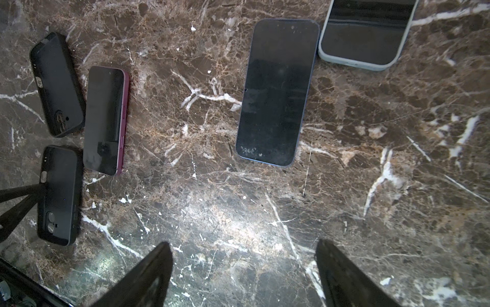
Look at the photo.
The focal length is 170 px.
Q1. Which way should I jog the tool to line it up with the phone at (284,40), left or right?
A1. Right

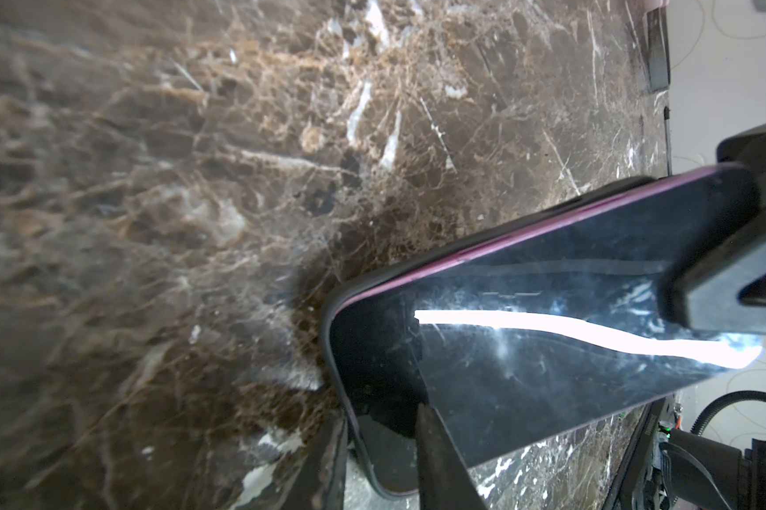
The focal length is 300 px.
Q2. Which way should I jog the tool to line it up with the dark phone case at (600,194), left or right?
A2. Right

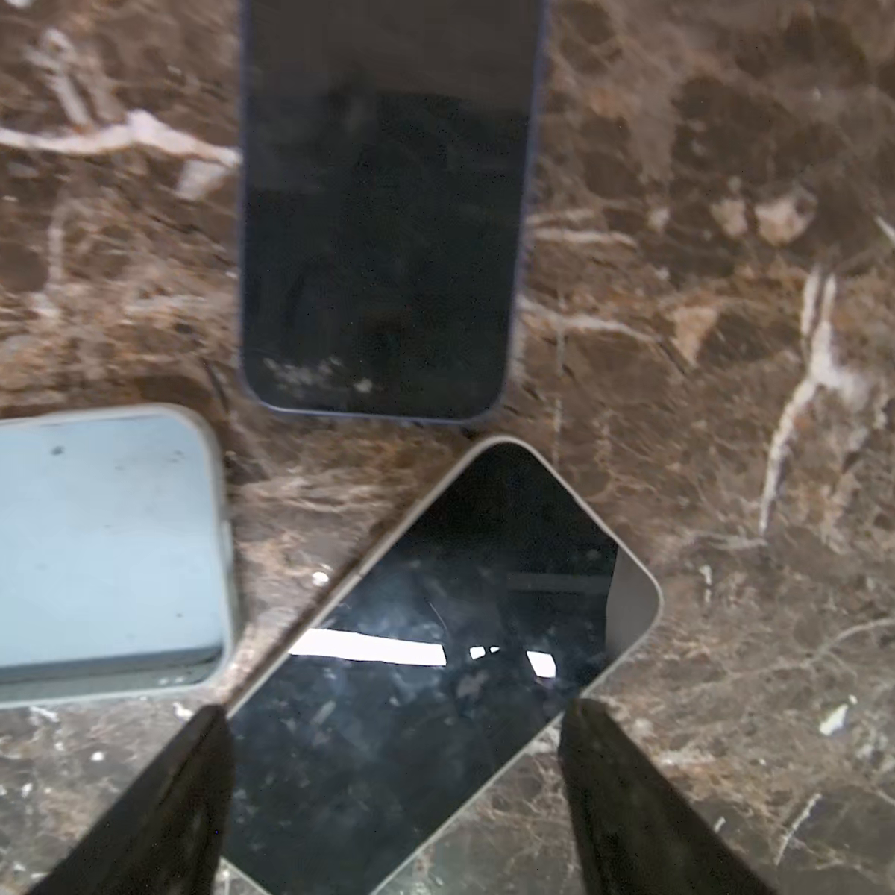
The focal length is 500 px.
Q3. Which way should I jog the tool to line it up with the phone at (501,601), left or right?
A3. Right

